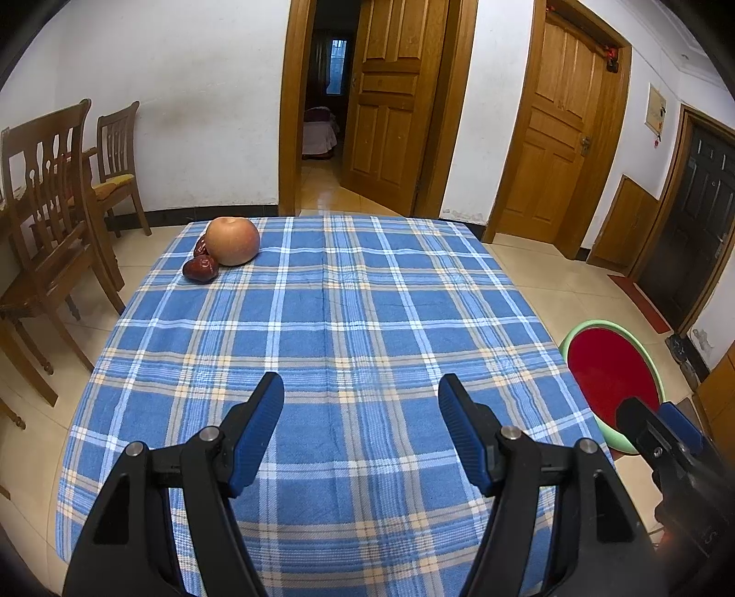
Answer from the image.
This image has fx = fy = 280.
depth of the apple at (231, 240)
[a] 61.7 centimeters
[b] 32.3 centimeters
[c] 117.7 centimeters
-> b
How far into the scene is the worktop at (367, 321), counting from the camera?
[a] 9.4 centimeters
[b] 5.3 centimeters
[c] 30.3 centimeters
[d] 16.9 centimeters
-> c
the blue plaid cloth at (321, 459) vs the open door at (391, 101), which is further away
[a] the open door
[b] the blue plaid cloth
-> a
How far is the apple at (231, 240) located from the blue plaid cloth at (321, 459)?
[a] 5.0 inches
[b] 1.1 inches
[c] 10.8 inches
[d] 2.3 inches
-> c
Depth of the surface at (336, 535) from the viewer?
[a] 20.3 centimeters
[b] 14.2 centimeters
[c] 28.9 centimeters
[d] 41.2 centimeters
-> b
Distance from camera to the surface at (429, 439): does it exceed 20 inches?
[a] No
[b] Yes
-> a
